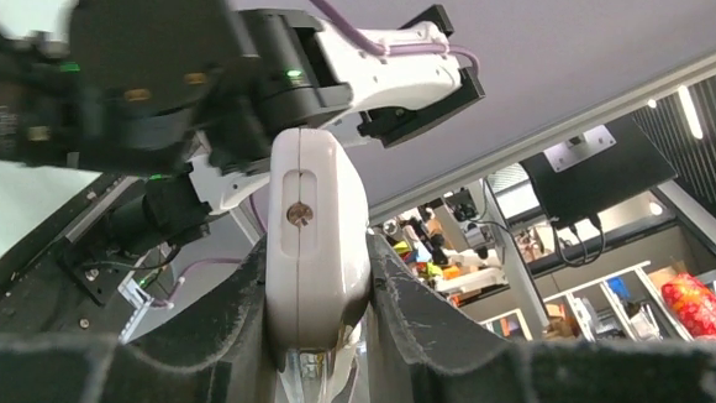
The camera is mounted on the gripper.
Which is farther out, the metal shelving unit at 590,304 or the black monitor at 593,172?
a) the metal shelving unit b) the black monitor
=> a)
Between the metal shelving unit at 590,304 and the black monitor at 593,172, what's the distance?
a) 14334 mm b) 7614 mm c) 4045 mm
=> c)
